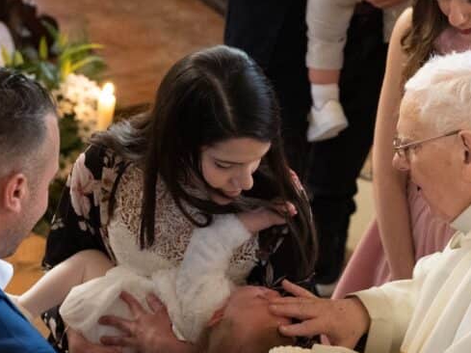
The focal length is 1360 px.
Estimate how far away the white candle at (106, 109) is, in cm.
498.8
